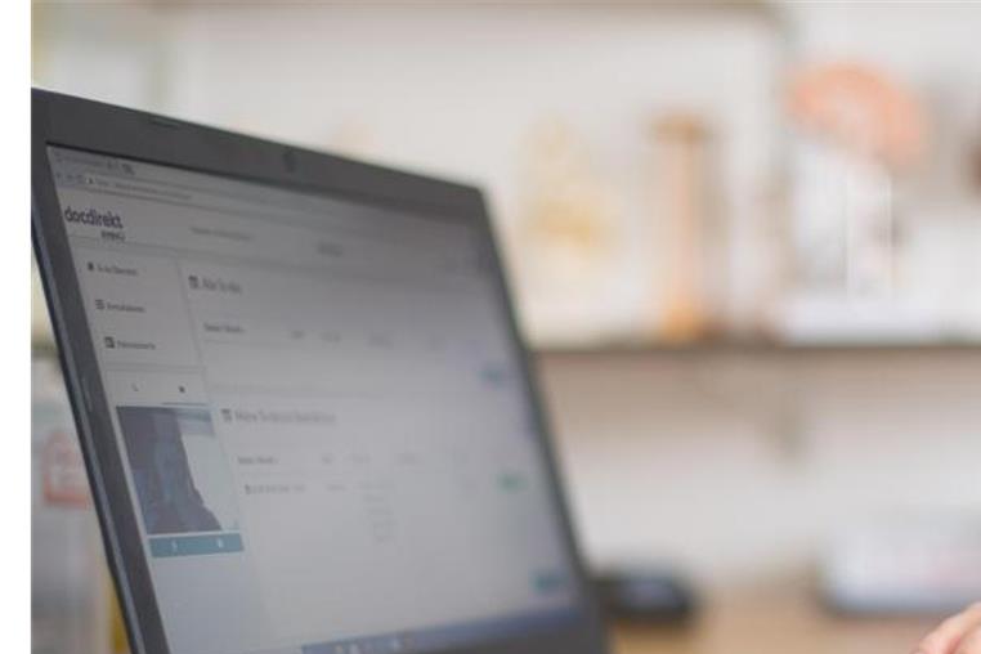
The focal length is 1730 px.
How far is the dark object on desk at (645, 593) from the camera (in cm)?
185.8
